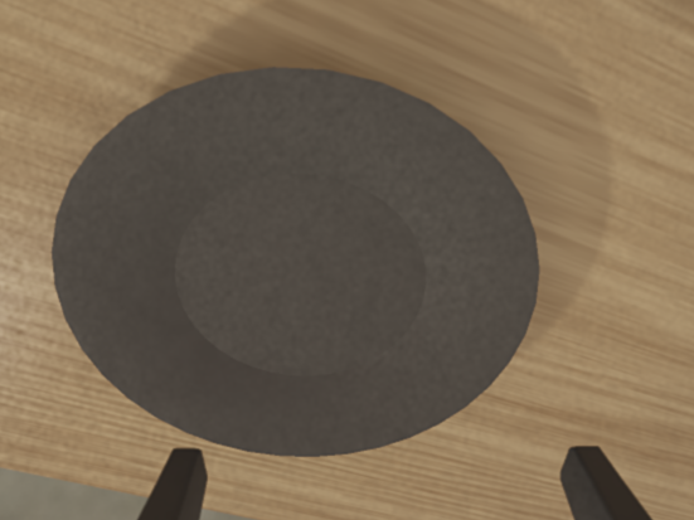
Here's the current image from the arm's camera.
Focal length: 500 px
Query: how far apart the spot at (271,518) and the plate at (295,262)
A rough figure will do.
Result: 17 centimetres
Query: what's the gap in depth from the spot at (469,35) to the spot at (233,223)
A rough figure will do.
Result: 3 centimetres
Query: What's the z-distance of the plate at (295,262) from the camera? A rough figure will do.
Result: 17 centimetres
